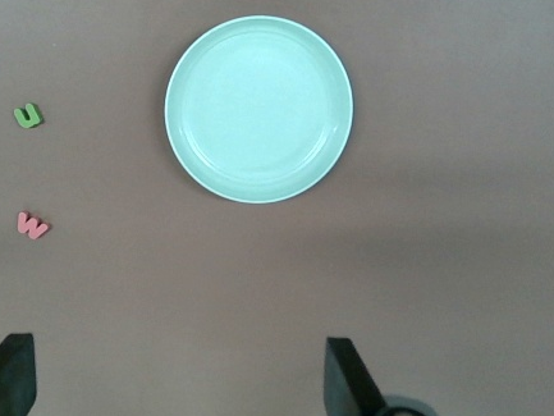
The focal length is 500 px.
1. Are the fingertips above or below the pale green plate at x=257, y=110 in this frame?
Below
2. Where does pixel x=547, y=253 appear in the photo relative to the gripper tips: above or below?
Above
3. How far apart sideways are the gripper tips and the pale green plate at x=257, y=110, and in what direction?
Right: 2.3 in
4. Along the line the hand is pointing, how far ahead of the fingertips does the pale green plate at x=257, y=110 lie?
15.4 in
